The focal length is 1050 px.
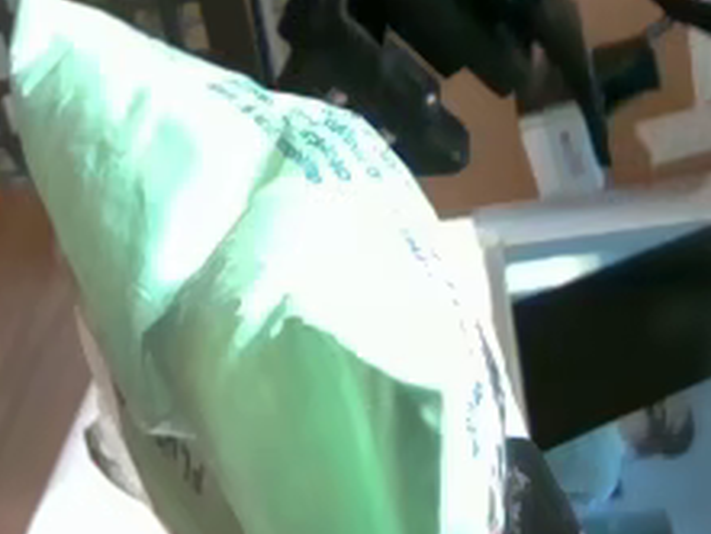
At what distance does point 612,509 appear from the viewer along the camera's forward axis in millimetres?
814

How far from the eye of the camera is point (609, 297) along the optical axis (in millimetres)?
1024

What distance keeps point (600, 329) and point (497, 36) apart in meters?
0.684

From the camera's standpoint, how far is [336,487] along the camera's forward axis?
70mm

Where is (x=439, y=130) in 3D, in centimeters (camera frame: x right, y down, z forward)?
(2.8, -4.5, 34.0)

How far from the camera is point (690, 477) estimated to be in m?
0.822

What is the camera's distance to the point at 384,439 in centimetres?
6.9

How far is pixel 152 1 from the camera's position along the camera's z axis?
54.3cm

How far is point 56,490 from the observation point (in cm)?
85.4

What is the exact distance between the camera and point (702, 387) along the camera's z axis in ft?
2.943

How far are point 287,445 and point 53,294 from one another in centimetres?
85.6

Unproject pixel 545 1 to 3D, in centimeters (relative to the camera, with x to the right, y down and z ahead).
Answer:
(6.8, -9.5, 36.4)

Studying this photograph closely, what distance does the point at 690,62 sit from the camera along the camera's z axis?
3.208 ft

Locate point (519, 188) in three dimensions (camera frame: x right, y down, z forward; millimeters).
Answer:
(169, -82, 1064)
